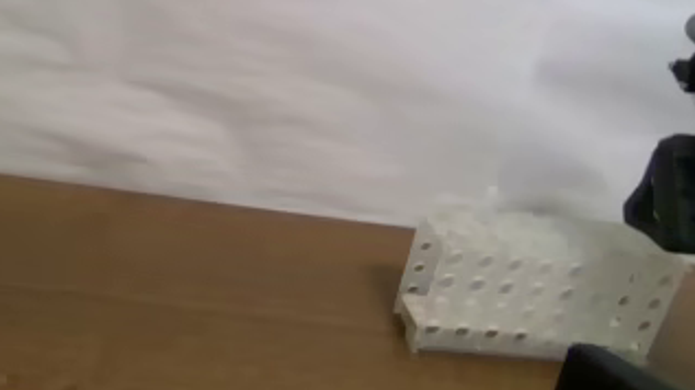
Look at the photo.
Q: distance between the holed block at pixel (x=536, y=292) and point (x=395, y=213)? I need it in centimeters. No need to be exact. 19 centimeters
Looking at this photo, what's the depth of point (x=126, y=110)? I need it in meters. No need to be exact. 0.61 meters
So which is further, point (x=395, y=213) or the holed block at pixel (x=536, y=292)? Point (x=395, y=213)
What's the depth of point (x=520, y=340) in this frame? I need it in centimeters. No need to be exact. 56 centimeters
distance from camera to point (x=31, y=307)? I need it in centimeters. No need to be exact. 47 centimeters
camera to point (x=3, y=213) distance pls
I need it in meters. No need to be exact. 0.56 meters
